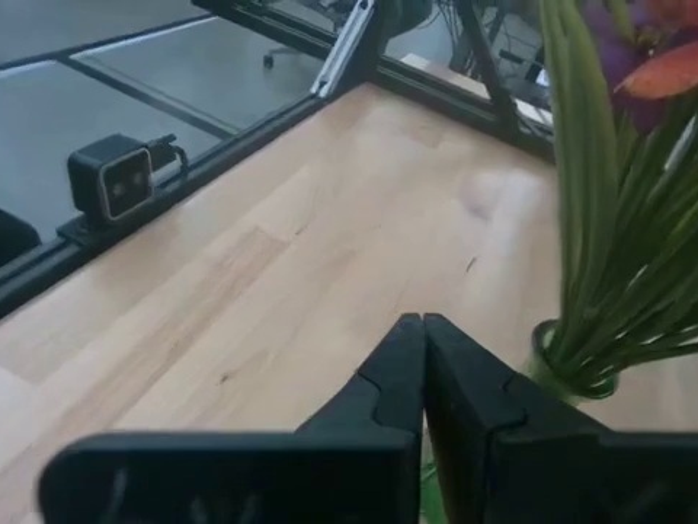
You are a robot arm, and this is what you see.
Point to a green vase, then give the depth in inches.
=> [572, 374], 6.4 inches
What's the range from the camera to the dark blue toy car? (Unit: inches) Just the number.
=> Not in view.
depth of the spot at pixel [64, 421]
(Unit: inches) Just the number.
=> 9.4
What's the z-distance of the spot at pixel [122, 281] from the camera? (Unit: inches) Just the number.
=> 12.3
